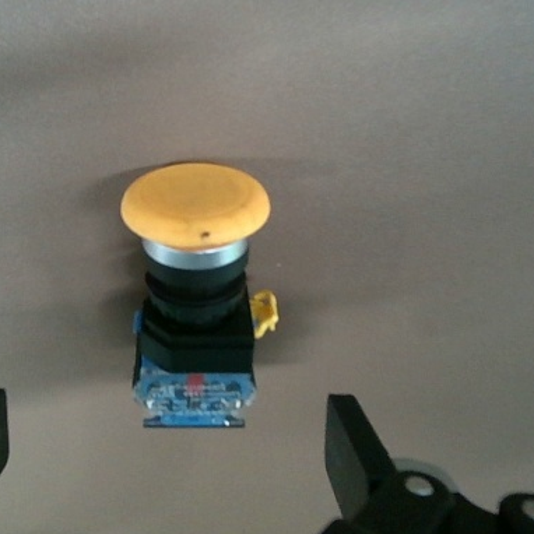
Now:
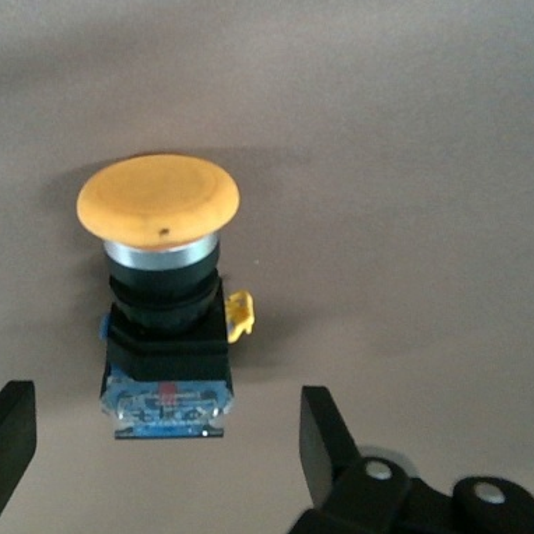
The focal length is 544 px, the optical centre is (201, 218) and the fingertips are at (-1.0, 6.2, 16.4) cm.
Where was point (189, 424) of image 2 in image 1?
[213, 414]
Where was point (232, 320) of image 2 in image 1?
[257, 318]
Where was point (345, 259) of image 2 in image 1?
[362, 263]
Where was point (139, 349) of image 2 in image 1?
[171, 343]
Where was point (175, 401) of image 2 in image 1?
[202, 392]
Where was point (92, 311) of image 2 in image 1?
[127, 305]
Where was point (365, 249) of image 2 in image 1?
[380, 255]
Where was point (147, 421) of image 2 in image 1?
[174, 410]
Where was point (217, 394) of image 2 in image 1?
[241, 387]
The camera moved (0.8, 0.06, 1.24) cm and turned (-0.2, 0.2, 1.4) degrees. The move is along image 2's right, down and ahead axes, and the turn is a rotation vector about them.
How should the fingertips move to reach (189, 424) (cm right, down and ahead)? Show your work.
Match in image 1: (213, 414)
Lens distortion: small
With the camera's turn undone = (213, 414) rotated by (0.2, -0.2, -1.4) degrees = (216, 412)
Shift in x = 216 - 189 = 27 px
Pixels from centre = 216 - 201 = 15 px
Depth = (focal length * move right - pixels from centre * move ahead) / shift = (544 * 0.8 - 15 * 1.24) / 27 = (435.2 - 18.6) / 27 = 416.6 / 27 = 15.4 cm
Right of the camera = (x - centre x) * depth / focal length = (189 - 201) * 15.4 / 544 = -0.3 cm
Down from the camera = (y - centre y) * depth / focal length = (424 - 218) * 15.4 / 544 = 5.8 cm
Offset = (right, down, depth) - fingertips = (-0.3, 5.8, 15.4) - (-1.0, 6.2, 16.4) = (0.7, -0.4, -1.0) cm
If I closed now, would that point be between the fingertips? yes
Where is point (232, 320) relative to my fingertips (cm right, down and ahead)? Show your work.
Match in image 1: (257, 318)
Lens distortion: small
With the camera's turn undone = (257, 318) rotated by (0.2, -0.2, -1.4) degrees = (257, 315)
Shift in x = 257 - 232 = 25 px
Pixels from centre = 257 - 201 = 56 px
Depth = (focal length * move right - pixels from centre * move ahead) / shift = (544 * 0.8 - 56 * 1.24) / 25 = (435.2 - 69.44) / 25 = 365.76 / 25 = 14.6 cm
Right of the camera = (x - centre x) * depth / focal length = (232 - 201) * 14.6 / 544 = 0.8 cm
Down from the camera = (y - centre y) * depth / focal length = (320 - 218) * 14.6 / 544 = 2.7 cm
Offset = (right, down, depth) - fingertips = (0.8, 2.7, 14.6) - (-1.0, 6.2, 16.4) = (1.8, -3.5, -1.8) cm
If I closed now, would that point be between the fingertips? no
